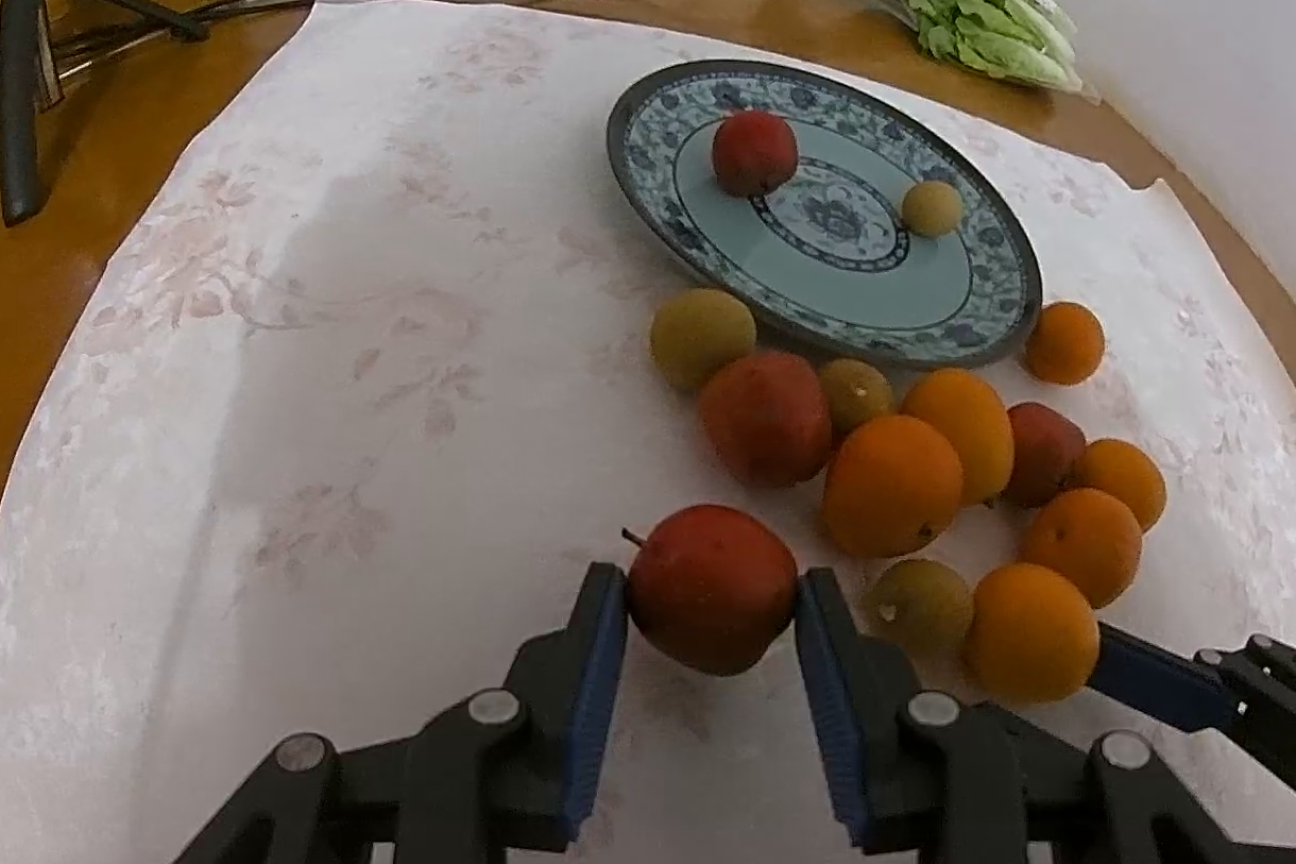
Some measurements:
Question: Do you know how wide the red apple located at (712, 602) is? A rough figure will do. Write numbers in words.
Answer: Three centimetres.

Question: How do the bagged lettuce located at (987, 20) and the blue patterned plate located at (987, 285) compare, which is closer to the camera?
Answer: The blue patterned plate.

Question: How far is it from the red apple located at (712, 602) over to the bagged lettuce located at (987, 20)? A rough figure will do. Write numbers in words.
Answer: Fifty-one centimetres.

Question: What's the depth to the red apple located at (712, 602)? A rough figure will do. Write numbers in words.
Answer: Eleven centimetres.

